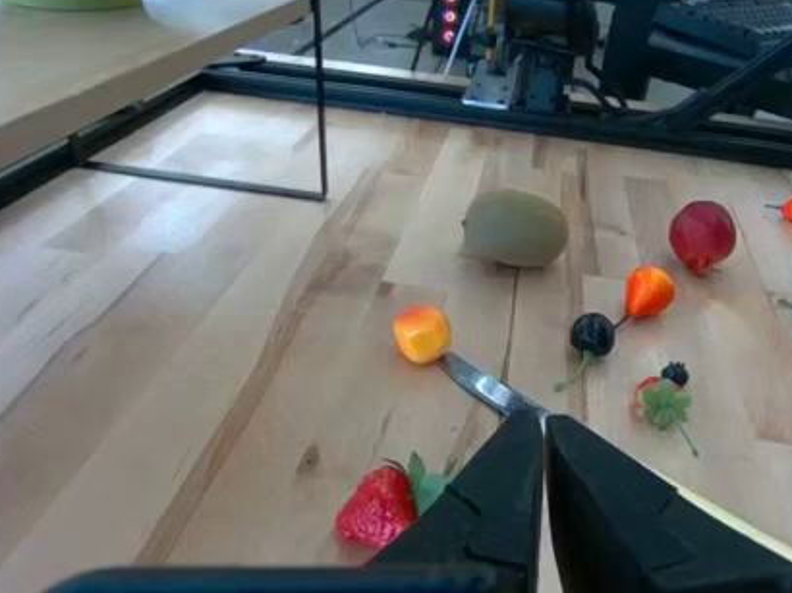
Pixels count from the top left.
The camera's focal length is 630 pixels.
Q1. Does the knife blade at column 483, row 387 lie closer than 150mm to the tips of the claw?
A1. no

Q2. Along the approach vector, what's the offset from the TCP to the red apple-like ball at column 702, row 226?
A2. The red apple-like ball at column 702, row 226 lies ahead of the gripper tips, along the gripper axis, by 34.3cm.

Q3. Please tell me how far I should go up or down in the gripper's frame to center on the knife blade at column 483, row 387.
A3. The gripper's vertical error to the knife blade at column 483, row 387, expressed in its own frame, is 8.5cm down.

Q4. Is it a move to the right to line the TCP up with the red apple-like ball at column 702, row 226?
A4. yes

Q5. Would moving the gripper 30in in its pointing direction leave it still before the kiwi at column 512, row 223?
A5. no

